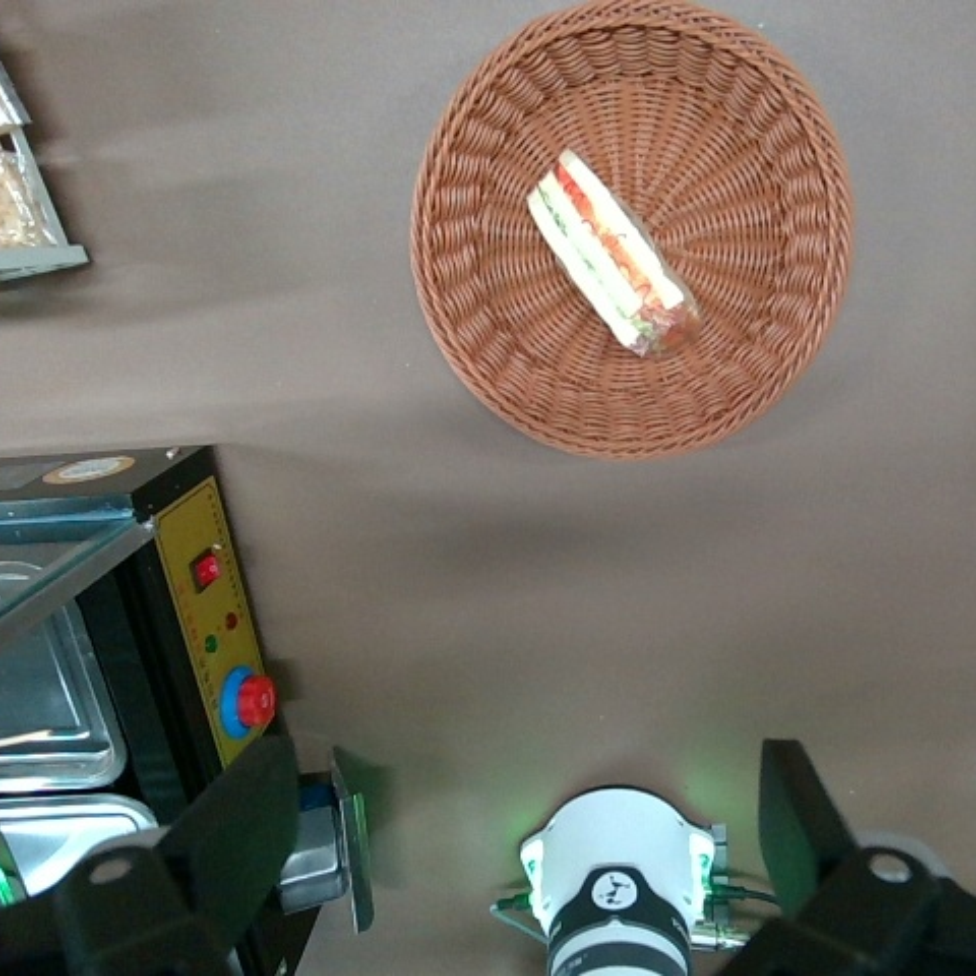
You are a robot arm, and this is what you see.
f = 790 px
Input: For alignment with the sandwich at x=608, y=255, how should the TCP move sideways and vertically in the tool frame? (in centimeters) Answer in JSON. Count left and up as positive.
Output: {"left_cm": -2, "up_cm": 15}
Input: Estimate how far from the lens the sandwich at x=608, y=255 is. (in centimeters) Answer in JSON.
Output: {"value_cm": 48}
